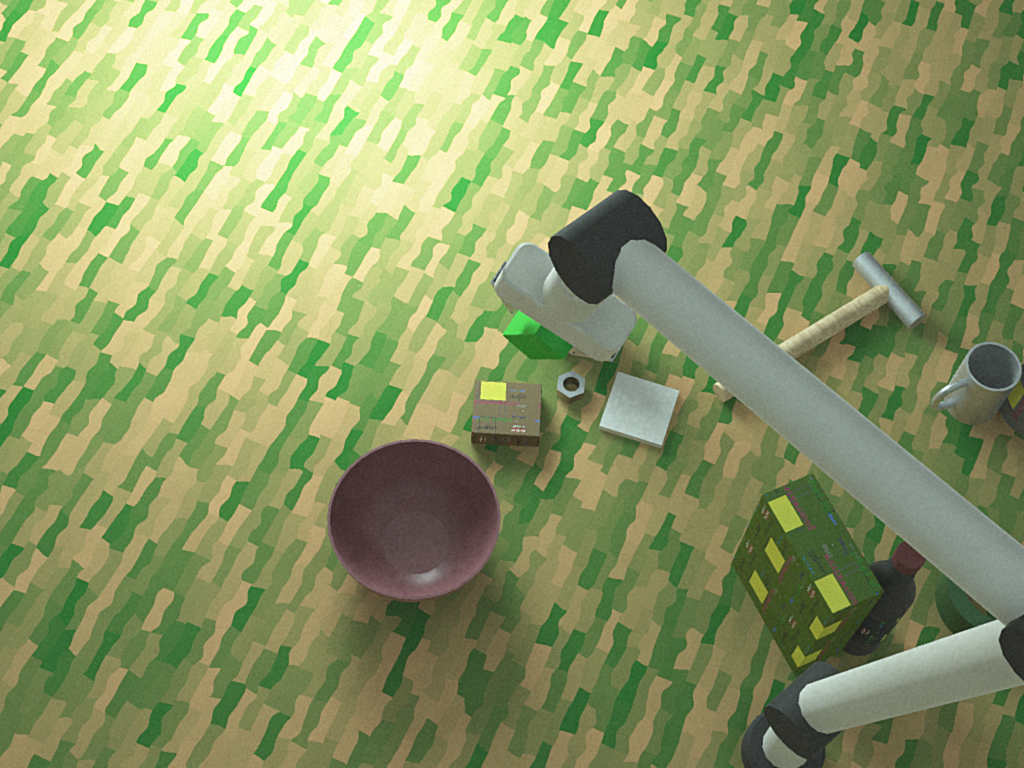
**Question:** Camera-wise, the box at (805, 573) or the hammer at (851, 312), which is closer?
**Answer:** The box

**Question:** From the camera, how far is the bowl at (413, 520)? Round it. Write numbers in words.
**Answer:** One hundred seventy-six centimetres

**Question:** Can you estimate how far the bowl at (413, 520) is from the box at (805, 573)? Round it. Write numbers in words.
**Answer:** Forty-six centimetres

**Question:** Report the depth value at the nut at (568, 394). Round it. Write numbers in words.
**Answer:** One hundred eighty-three centimetres

